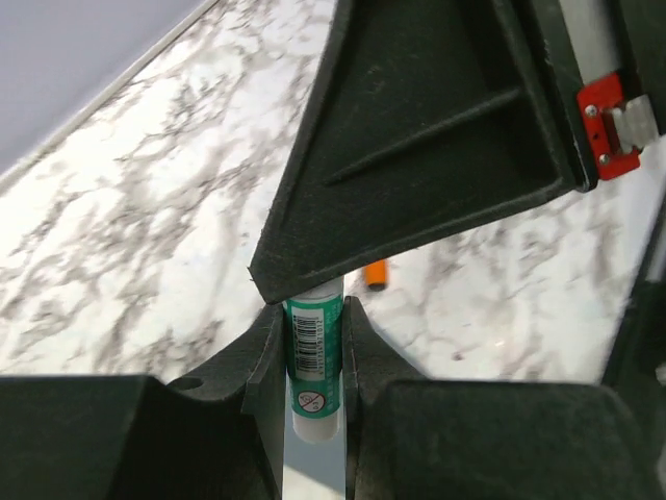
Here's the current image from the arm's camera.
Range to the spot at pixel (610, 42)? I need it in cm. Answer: 7.7cm
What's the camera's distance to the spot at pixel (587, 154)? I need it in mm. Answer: 81mm
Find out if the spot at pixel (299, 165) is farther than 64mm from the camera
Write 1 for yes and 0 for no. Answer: 1
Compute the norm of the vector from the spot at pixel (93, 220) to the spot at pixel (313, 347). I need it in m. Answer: 0.484m
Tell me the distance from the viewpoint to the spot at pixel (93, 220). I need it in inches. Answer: 19.3in
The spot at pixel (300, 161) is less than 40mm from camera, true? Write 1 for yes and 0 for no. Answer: 0
